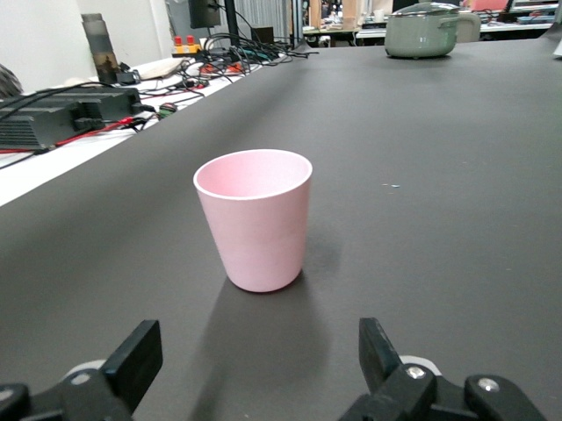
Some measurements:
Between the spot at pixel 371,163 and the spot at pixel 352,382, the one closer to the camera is the spot at pixel 352,382.
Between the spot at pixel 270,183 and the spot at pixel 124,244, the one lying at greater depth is the spot at pixel 124,244.
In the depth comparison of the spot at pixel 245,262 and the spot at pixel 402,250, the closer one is the spot at pixel 245,262.
